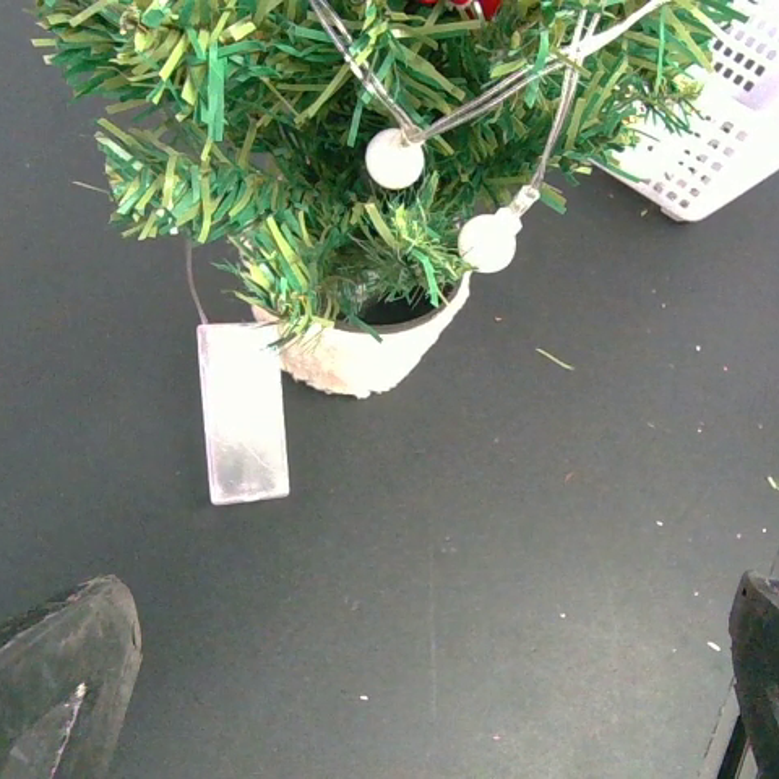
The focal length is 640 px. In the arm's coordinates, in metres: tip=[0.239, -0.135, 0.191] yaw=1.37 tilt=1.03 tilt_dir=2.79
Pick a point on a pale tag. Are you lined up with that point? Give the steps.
Pale tag: at (245, 414)
Spot straight below the gripper: (324, 728)
Error right in the image ≈ -0.048 m
Error up in the image ≈ 0.119 m
Image right, in the arm's axes = (cos(yaw), sin(yaw)) = (cos(1.37), sin(1.37)) = (0.199, 0.980)
Image up, in the arm's axes = (-sin(yaw), cos(yaw)) = (-0.980, 0.199)
Move = error right · image right + error up · image up = -0.048 · (0.199, 0.980) + 0.119 · (-0.980, 0.199) = (-0.126, -0.023) m
New position = tip + move = (0.239, -0.135) + (-0.126, -0.023) = (0.113, -0.158) m
Length of the move = √((-0.126)² + (-0.023)²) = 0.128 m
Lined up (within 0.02 m)? 0.128 ≥ 0.02, so no
